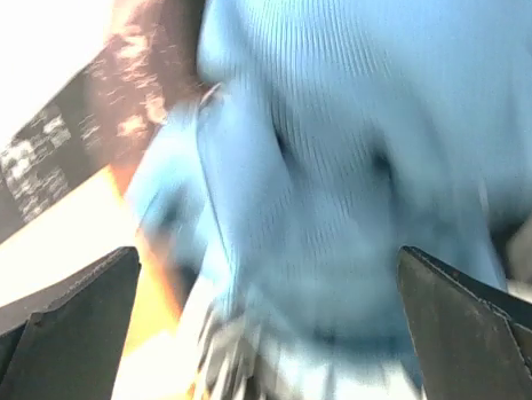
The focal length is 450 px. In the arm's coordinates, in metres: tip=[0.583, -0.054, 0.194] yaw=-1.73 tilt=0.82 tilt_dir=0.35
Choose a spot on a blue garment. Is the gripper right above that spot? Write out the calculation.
Blue garment: pixel (411, 71)
Where the gripper would land: (270, 252)
Error right in the picture ≈ 0.045 m
Error up in the picture ≈ 0.056 m
Picture right, in the arm's axes = (cos(yaw), sin(yaw)) = (cos(-1.73), sin(-1.73)) = (-0.159, -0.987)
Picture up, in the arm's axes = (-sin(yaw), cos(yaw)) = (0.987, -0.159)
Move = error right × picture right + error up × picture up = 0.045 × (-0.159, -0.987) + 0.056 × (0.987, -0.159) = (0.048, -0.053) m
Target = tip + move = (0.583, -0.054) + (0.048, -0.053) = (0.631, -0.107) m
Length of the move = √(0.048² + (-0.053)²) = 0.072 m
Lined up (within 0.02 m)? 0.072 ≥ 0.02, so no
